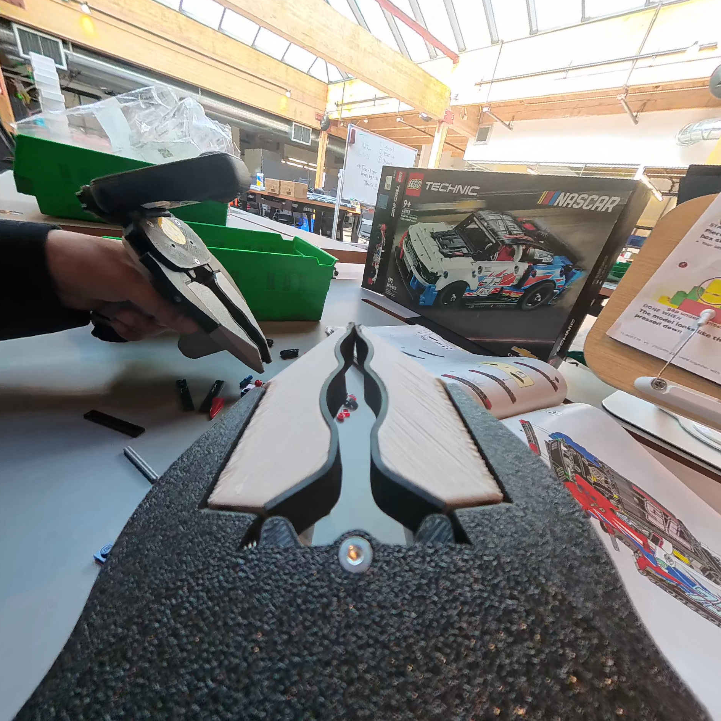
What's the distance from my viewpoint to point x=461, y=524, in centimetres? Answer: 6.1cm
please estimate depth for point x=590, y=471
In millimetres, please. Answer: 255mm
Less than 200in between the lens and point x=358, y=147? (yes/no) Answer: Yes
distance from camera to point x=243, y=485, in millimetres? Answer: 67mm
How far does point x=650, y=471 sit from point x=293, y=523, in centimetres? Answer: 35.1cm
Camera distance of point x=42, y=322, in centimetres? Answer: 24.6cm
